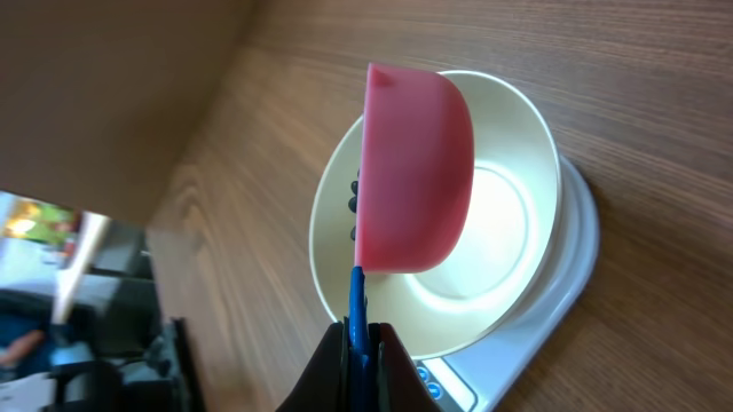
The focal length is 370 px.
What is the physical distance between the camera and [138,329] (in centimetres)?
244.8

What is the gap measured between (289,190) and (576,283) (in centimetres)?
36.4

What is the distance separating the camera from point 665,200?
210 millimetres

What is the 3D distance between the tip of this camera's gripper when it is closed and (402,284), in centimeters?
17.9

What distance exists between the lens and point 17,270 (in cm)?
211.6

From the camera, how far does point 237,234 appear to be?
56.6cm

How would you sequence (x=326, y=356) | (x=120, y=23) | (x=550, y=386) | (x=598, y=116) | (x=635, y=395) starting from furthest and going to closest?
1. (x=120, y=23)
2. (x=598, y=116)
3. (x=550, y=386)
4. (x=635, y=395)
5. (x=326, y=356)

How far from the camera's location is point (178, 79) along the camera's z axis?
791 mm

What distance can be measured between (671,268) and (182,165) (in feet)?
2.899

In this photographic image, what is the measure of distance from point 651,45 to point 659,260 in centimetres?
13.9

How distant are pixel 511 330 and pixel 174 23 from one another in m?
0.829

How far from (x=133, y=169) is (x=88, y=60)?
237 millimetres

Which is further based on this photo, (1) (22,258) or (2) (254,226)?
(1) (22,258)

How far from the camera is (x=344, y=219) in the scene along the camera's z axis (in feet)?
0.912

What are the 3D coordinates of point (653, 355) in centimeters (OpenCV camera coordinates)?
(15.5, 8.0, 19.6)

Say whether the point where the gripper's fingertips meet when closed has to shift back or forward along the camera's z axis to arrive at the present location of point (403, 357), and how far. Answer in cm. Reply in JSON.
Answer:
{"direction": "back", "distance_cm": 2.2}

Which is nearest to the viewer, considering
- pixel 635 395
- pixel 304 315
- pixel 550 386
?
pixel 635 395

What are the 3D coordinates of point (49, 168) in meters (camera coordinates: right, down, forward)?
(-0.639, -0.075, 0.750)

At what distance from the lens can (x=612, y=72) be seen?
0.249 metres

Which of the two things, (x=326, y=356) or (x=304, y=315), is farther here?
(x=304, y=315)

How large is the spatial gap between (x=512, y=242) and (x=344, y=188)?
12.2cm

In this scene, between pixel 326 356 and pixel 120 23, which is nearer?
pixel 326 356

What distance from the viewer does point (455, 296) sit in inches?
9.61

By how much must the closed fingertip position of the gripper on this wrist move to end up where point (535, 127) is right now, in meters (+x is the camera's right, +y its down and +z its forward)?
(0.085, -0.073, 0.086)

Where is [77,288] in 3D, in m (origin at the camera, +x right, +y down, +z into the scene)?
(-1.508, 0.443, 1.942)

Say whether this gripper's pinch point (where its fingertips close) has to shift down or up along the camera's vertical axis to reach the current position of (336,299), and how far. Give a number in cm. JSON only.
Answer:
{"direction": "down", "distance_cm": 2.6}

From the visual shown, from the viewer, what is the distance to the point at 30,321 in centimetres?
212.5
